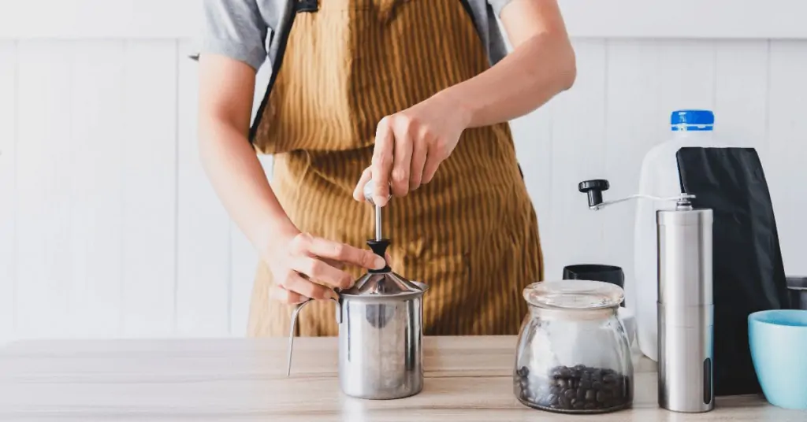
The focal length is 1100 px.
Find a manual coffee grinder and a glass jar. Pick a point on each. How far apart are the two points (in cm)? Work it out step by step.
Manual coffee grinder: pixel (679, 299), depth: about 95.2 cm
Glass jar: pixel (573, 349), depth: about 97.1 cm
Offset across the image: about 10.0 cm
Depth offset = 97.1 - 95.2 = 1.9 cm
Straight-line distance = sqrt(offset across the image^2 + depth offset^2) = sqrt(10.0^2 + 1.9^2) = 10.2 cm
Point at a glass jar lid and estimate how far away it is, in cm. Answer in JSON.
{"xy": [574, 294], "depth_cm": 98.5}
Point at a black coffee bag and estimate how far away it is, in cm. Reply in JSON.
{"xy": [737, 253], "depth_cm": 101.2}
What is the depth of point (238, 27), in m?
1.36
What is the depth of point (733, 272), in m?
1.01
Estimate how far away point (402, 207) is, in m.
1.31
